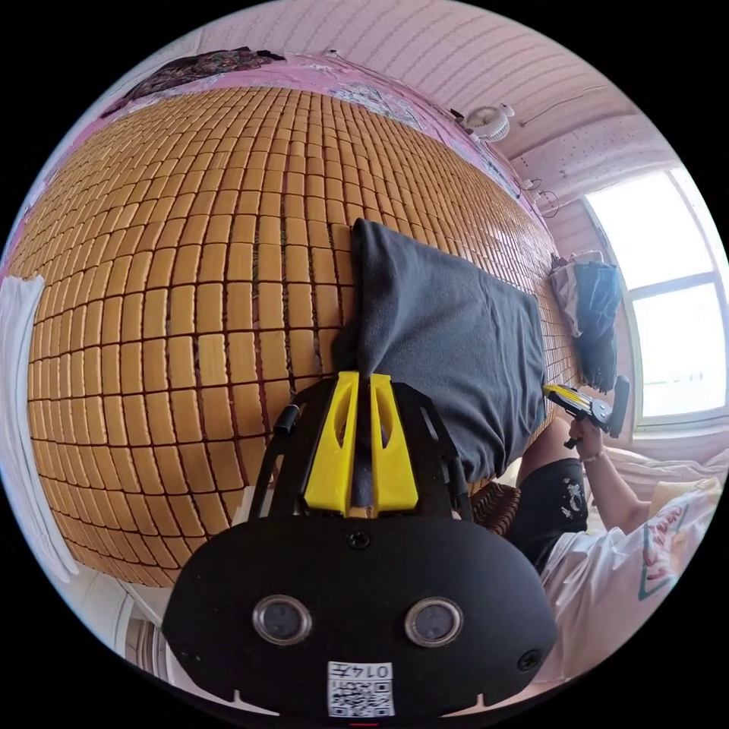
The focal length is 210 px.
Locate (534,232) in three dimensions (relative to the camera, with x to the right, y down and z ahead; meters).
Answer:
(0.709, -0.593, 0.629)

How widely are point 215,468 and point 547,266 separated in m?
1.11

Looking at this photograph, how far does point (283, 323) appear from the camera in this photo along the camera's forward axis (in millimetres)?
161

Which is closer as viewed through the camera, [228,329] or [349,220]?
[228,329]

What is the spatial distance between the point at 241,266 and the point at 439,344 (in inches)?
8.31

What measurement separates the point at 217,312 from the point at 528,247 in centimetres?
84.1

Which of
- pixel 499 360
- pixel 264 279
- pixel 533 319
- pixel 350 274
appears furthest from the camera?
pixel 533 319

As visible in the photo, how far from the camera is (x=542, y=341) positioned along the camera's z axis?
401 millimetres

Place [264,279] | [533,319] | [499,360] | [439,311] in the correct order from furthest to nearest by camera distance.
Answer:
[533,319]
[499,360]
[439,311]
[264,279]

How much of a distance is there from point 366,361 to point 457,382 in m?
0.13

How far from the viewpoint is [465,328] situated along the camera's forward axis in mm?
260

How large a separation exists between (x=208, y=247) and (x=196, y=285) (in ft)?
0.12

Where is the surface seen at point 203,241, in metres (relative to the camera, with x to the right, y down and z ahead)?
(-0.142, -0.112, 0.130)

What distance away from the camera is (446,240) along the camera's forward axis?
0.935ft

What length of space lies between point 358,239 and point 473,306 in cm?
18.0

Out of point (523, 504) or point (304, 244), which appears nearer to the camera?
point (304, 244)

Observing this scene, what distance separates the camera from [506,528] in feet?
1.07

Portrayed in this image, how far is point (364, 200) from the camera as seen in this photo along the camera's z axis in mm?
216

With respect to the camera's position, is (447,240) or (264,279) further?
(447,240)

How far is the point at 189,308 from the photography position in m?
0.12

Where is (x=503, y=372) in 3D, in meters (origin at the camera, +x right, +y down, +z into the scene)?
(0.219, 0.001, 0.306)

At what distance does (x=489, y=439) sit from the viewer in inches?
10.43

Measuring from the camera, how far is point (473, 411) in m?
0.25
